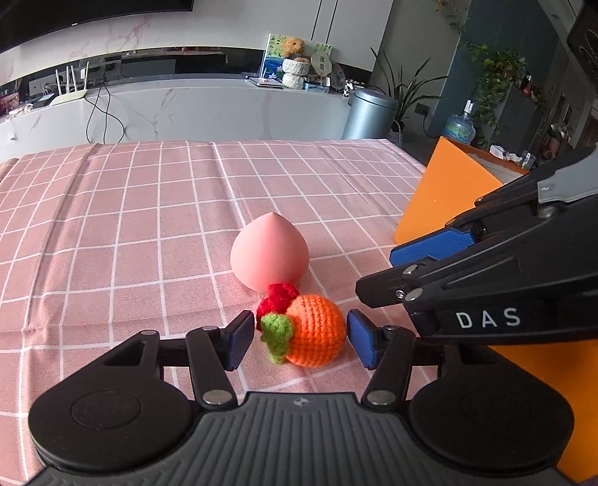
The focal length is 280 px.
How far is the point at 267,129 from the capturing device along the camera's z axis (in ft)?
4.487

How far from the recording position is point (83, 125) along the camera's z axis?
0.906 meters

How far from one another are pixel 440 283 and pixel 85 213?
0.292 meters

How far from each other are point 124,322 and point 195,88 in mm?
1268

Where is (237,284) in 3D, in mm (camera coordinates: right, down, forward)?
(-46, 25, 198)

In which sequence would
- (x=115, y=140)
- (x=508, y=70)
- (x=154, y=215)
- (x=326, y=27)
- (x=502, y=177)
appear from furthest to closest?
(x=508, y=70), (x=326, y=27), (x=115, y=140), (x=502, y=177), (x=154, y=215)

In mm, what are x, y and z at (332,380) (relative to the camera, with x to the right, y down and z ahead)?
(20, 80, 158)

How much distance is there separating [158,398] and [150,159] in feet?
1.099

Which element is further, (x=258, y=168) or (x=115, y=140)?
(x=115, y=140)

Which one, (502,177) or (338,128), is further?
(338,128)

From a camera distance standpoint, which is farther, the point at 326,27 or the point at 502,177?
the point at 326,27

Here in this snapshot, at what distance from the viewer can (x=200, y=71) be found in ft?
4.020

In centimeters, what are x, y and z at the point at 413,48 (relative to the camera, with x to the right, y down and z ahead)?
(81.4, -146.7, 151.2)

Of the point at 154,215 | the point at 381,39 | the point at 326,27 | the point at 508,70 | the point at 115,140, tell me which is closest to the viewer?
the point at 154,215

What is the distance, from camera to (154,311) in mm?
164

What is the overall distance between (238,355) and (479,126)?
2823 millimetres

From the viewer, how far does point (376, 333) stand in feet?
0.349

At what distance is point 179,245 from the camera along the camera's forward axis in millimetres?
213

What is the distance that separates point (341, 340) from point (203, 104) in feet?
4.368

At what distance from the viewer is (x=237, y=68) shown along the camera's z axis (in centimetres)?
129.3

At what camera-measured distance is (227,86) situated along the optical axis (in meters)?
1.142

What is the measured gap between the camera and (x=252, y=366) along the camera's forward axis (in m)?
0.156

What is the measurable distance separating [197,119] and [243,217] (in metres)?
1.185
